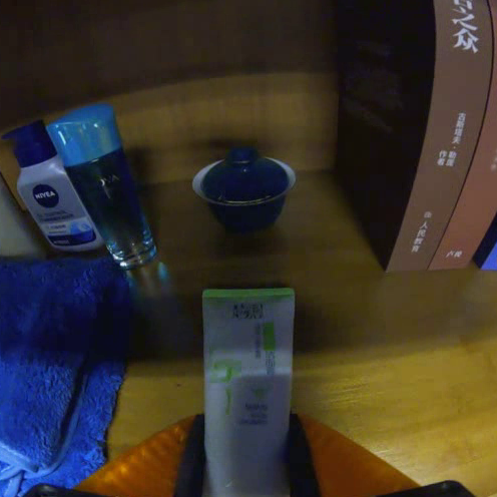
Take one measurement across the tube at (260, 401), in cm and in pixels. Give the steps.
Actual span ≈ 3.3 cm
Edge pixels: (204, 401), (291, 401)
Apparent span = 291 − 204 = 87 px
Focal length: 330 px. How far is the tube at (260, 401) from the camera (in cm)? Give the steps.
Distance from the camera = focal length × actual span / apparent span = 330 × 3.3 / 87 = 12.5 cm
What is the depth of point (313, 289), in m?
0.21
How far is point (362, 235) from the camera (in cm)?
24.4
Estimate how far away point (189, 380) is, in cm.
17.6
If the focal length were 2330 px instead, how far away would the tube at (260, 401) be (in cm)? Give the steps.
Distance from the camera = focal length × actual span / apparent span = 2330 × 3.3 / 87 = 88.4 cm
